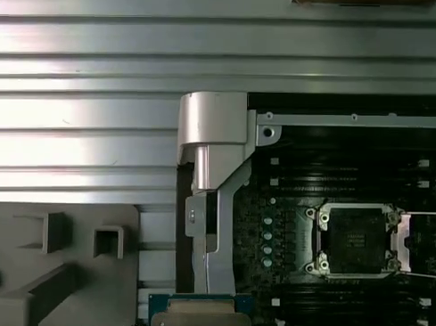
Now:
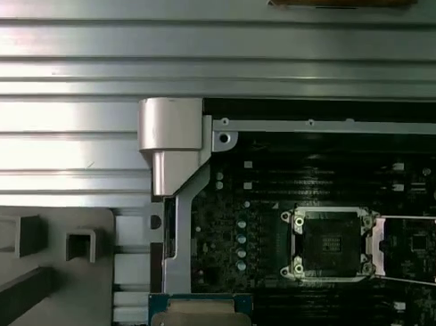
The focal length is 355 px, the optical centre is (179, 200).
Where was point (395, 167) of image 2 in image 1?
[420, 164]
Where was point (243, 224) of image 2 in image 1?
[269, 221]
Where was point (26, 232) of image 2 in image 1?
[53, 228]
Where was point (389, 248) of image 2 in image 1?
[413, 244]
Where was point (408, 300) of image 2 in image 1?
[433, 296]
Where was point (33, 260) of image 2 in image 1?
[58, 257]
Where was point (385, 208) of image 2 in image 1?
[410, 205]
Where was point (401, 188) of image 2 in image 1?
[426, 184]
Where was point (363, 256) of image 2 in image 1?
[388, 252]
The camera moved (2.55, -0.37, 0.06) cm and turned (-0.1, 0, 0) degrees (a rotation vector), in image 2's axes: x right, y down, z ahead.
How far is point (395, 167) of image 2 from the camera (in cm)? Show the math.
Match in image 1: (420, 164)
Lens distortion: too large to triangulate
Estimated depth ≈ 33.9 cm
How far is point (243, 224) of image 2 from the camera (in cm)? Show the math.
Match in image 1: (269, 221)
Lens distortion: small
Corrected for the turn = (269, 221) rotated by (0.1, 0, 0) degrees = (269, 220)
Shift in x = 269 − 243 = 26 px
Pixels from centre = 269 − 179 = 90 px
Depth = (focal length × move right − pixels from centre × move ahead) ÷ shift = (355 × 2.55 − 90 × 0.06) ÷ 26 = (905.25 − 5.4) ÷ 26 = 899.85 ÷ 26 = 34.6 cm
